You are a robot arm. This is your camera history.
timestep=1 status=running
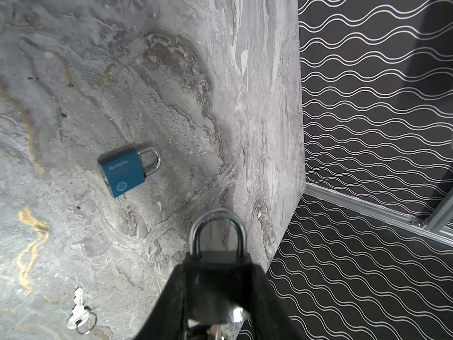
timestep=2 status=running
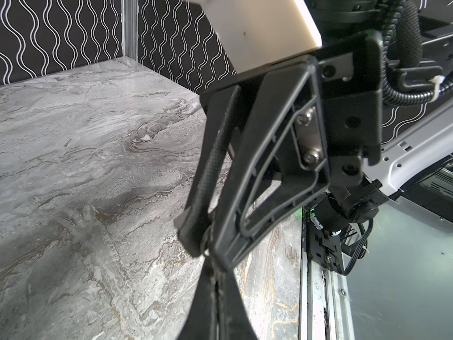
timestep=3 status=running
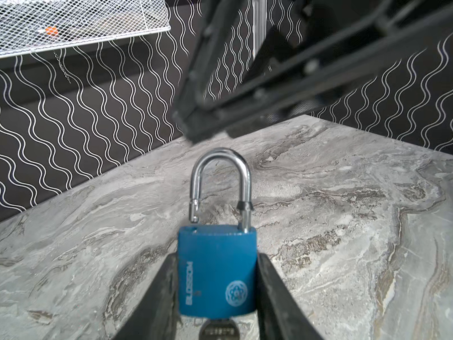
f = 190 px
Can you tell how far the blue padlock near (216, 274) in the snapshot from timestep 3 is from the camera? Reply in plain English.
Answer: About 8.6 centimetres from the camera.
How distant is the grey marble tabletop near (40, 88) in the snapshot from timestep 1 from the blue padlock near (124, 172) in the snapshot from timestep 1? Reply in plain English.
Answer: It comes to 8.7 centimetres.
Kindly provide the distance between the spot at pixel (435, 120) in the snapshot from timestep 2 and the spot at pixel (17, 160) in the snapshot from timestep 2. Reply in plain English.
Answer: roughly 66.1 centimetres
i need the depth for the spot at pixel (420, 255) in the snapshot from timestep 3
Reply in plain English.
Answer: 31.0 centimetres.
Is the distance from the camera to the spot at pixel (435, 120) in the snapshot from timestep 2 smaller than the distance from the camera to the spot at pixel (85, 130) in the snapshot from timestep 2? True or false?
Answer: True
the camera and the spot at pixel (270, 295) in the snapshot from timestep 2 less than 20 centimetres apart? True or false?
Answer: False
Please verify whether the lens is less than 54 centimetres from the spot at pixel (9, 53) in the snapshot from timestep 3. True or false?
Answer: True
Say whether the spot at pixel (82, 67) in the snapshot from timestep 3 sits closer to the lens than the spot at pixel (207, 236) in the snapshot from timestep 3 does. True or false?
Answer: False
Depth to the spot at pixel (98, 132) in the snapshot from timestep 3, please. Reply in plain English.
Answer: It's roughly 53.0 centimetres from the lens.
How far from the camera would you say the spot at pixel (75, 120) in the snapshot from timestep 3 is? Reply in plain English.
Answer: Approximately 48.5 centimetres.
